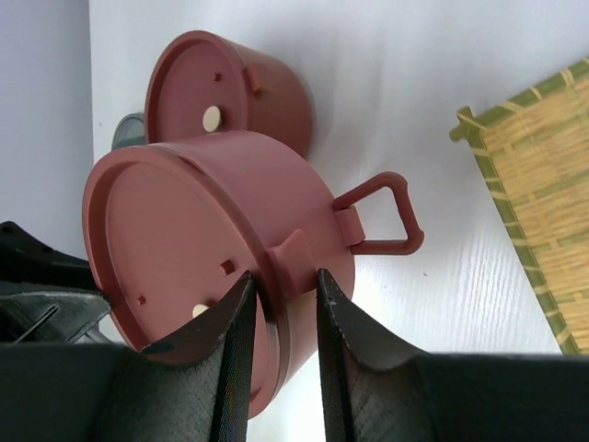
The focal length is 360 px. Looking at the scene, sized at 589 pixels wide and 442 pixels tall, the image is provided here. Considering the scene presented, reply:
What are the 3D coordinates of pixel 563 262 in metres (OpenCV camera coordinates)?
(0.173, 0.025, 0.229)

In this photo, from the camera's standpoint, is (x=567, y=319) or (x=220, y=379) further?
(x=567, y=319)

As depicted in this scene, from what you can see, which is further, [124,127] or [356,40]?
[124,127]

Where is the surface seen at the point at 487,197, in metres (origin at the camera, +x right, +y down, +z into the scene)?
(0.140, -0.019, 0.259)

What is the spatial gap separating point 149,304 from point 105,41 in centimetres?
54.4

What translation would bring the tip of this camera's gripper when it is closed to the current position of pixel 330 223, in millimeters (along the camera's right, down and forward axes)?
(20, -21, 14)

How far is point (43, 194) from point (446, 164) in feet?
2.290

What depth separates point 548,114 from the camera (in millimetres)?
223

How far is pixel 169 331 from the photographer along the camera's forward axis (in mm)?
218

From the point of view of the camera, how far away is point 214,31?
41.8 centimetres

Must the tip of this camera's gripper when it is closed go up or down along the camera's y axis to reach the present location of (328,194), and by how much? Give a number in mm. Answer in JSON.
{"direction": "up", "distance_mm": 34}

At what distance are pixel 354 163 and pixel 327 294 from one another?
0.750 ft

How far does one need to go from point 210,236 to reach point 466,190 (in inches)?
7.69

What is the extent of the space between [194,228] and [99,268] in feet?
0.292

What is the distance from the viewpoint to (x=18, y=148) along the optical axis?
61.9 cm

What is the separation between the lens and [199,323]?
0.089 meters

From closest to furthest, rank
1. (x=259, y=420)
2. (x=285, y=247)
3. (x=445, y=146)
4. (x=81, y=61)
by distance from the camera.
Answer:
(x=285, y=247)
(x=445, y=146)
(x=259, y=420)
(x=81, y=61)

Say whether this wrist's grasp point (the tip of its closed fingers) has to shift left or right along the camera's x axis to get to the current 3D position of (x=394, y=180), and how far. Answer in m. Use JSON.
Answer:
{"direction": "right", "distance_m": 0.049}

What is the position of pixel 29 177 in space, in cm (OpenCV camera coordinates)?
(-47.5, -8.4, 64.0)

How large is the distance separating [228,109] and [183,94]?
0.064m

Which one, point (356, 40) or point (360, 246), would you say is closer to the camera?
point (360, 246)

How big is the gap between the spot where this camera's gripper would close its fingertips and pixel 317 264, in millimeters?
15

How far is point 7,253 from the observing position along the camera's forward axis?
0.839ft

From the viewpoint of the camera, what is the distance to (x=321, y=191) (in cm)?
16.7

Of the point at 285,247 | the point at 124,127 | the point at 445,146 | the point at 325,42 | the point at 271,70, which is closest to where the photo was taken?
the point at 285,247

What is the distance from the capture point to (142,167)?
0.175 meters

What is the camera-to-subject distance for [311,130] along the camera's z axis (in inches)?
13.63
